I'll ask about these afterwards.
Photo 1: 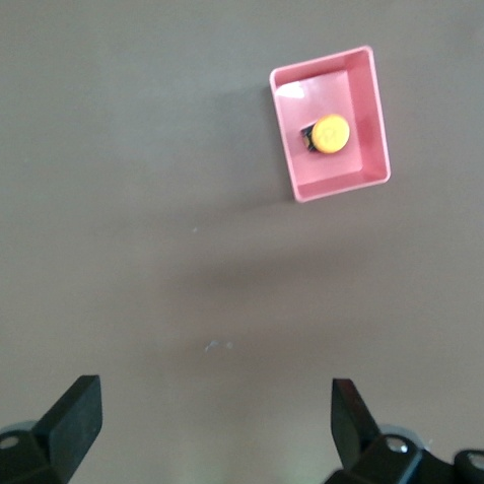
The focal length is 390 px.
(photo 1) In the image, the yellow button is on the right.
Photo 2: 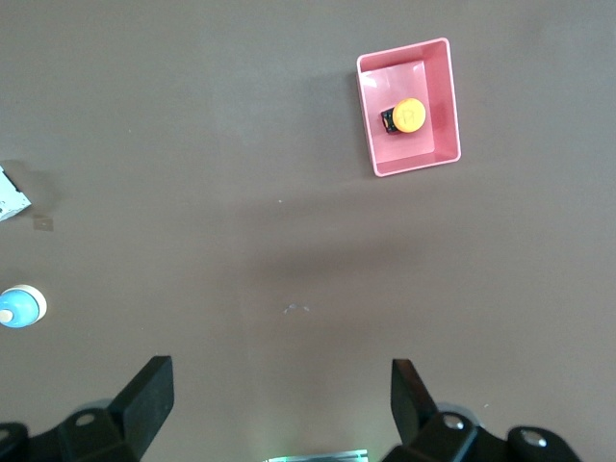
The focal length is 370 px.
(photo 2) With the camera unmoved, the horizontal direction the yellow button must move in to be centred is left.
